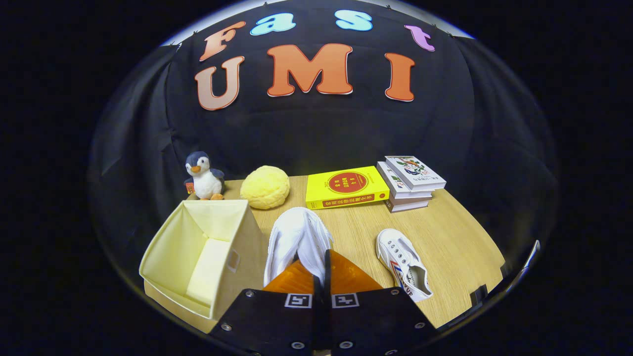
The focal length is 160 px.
Report x, y, z in millimetres for the thick yellow book, relative to the camera, with axes x right, y down, z forward.
85, 11, 511
Tell me the x, y and z of the yellow bun-shaped plush as seen from the camera, in millimetres, with x right, y down, z forward.
-167, 18, 455
Report x, y, z in millimetres for the penguin plush toy, relative to the camera, with axes x right, y down, z forward.
-435, -31, 509
